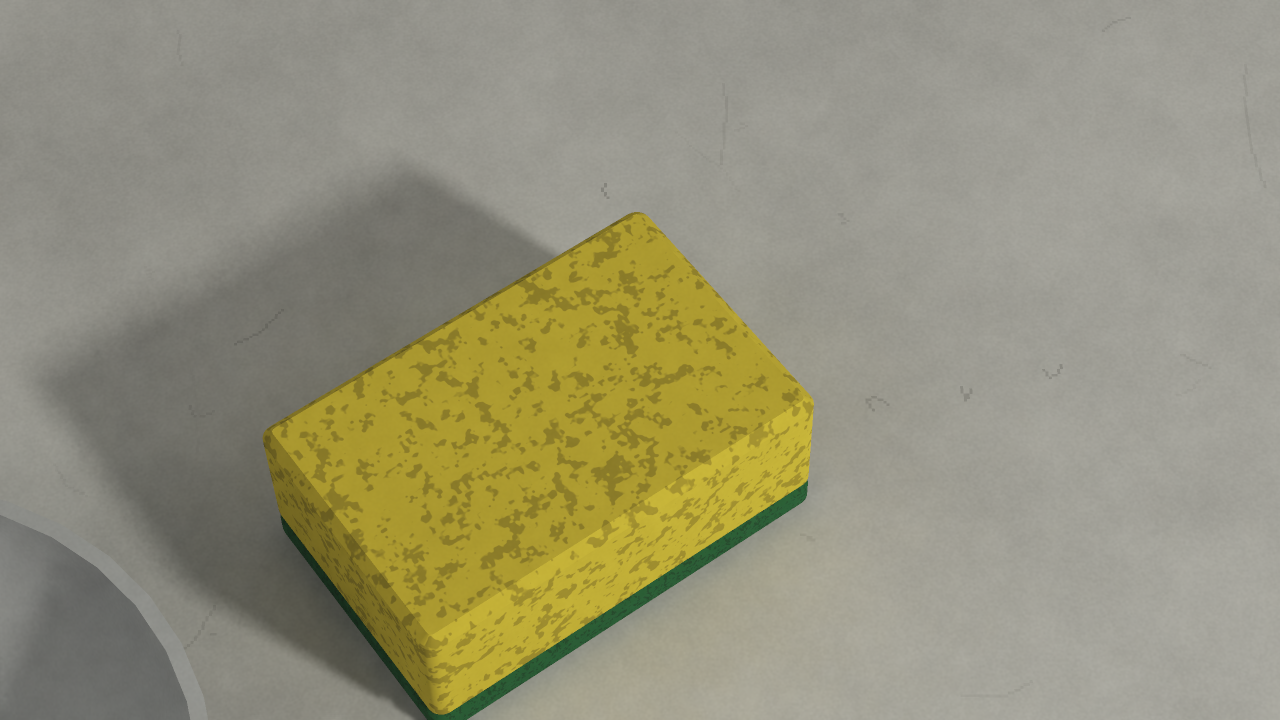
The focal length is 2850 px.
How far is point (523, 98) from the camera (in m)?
0.613
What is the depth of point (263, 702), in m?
0.535
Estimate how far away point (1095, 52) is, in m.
0.618
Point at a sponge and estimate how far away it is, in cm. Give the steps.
Pixel: (541, 466)
Edges: (333, 595), (748, 327)
Apparent size = sqrt((748 - 333)^2 + (595 - 327)^2) = 494 px
Real size: about 9.3 cm
Distance from the camera = focal length * real size / apparent size = 2850 * 9.3 / 494 = 53.7 cm
